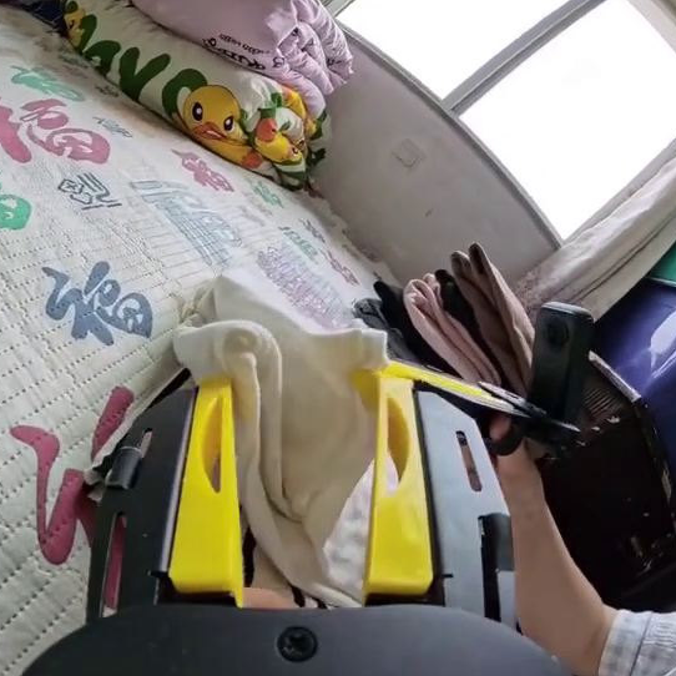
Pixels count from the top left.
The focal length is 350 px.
Seen from the camera, point [137, 399] lies at a depth of 191 mm.
Going straight from point [137, 399] to point [191, 195] covers 355 mm.
In this image, the depth of point [5, 499] is roughly 98 mm.
The camera is separated from point [49, 546] by 101 mm.
The distance between the lens and point [556, 413] is 238 mm.
From the look of it, point [516, 276] is 1115 mm from the camera.
The photo places point [191, 195] at a depth of 442 mm.
Along the camera's viewing axis, point [596, 415] is 631 mm out.
